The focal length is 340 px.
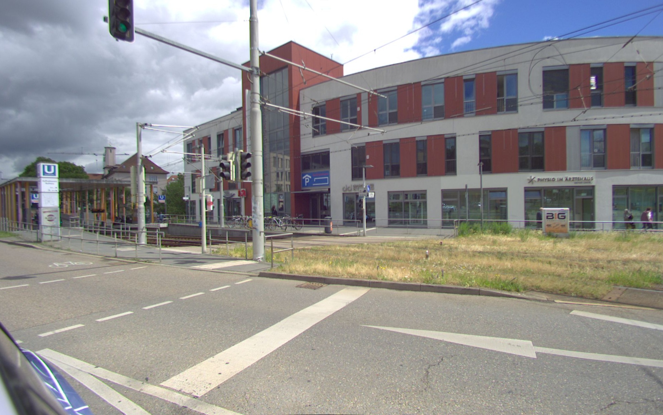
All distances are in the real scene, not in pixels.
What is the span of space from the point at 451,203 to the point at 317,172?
1172cm

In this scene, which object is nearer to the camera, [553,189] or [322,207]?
[553,189]

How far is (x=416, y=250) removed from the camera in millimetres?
13023

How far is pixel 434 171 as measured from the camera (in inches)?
992

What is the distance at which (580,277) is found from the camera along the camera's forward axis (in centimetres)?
736

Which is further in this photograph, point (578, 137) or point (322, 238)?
point (578, 137)

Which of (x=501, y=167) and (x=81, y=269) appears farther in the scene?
(x=501, y=167)

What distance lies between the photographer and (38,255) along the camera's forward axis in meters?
13.6

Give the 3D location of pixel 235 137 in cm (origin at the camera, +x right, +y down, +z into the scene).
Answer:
(-1040, -761, 3935)

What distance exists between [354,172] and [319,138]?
4.66m

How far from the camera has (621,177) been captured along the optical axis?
2248 cm

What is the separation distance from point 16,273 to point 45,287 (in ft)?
10.1

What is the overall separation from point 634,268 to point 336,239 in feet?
43.7

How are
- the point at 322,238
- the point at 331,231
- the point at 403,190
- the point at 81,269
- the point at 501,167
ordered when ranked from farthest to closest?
the point at 403,190, the point at 501,167, the point at 331,231, the point at 322,238, the point at 81,269

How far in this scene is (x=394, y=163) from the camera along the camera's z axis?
2660 cm

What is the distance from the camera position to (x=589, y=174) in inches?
894

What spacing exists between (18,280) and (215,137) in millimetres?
35931

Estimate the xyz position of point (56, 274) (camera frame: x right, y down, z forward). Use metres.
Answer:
(-7.13, 1.73, 9.10)

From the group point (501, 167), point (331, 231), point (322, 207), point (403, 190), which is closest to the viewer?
point (331, 231)

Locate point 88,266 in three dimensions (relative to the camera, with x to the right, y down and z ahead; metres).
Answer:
(-7.36, 1.80, 10.67)

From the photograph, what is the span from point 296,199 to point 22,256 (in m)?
20.4

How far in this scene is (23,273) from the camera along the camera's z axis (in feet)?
30.6

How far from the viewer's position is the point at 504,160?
23701 mm
